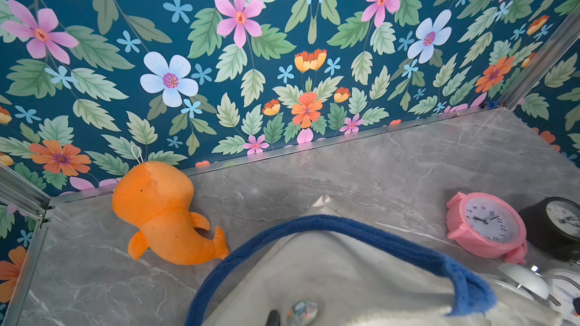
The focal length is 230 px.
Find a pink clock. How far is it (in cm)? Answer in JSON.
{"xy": [486, 227], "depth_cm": 40.4}
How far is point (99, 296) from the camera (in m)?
0.37
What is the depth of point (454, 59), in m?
0.51
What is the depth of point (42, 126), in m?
0.39
